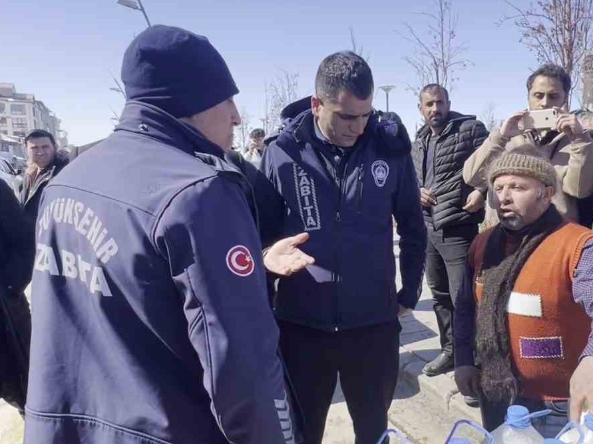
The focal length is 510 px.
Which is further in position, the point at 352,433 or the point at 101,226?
the point at 352,433

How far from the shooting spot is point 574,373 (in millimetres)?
1286

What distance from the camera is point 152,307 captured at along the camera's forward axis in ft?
4.08

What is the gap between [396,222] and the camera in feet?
8.48

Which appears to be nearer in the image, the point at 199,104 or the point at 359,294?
the point at 199,104

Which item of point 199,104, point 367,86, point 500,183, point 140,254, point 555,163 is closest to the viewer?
point 140,254

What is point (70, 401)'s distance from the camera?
137 centimetres

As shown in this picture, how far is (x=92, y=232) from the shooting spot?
4.25 feet

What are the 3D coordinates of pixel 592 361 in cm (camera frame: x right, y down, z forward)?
(81, 38, 129)

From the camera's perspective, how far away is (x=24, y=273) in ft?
9.72

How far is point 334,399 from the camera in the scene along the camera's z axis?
387cm

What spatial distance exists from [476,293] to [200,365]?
3.64 feet

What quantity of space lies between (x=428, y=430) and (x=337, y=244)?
1861 millimetres

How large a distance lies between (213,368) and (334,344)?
1123mm

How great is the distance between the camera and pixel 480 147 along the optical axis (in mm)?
2722

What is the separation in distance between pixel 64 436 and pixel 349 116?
1.51 meters

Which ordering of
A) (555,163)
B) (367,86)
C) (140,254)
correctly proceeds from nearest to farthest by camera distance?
(140,254) → (367,86) → (555,163)

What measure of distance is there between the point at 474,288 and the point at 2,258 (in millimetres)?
2429

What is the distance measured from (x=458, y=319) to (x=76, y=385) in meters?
1.34

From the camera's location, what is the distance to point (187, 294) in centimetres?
119

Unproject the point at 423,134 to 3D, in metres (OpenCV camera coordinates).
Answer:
(1.03, -0.71, 4.06)

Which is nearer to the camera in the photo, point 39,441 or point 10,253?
point 39,441

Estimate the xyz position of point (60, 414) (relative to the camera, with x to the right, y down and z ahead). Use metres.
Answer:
(-0.58, 0.48, 1.38)
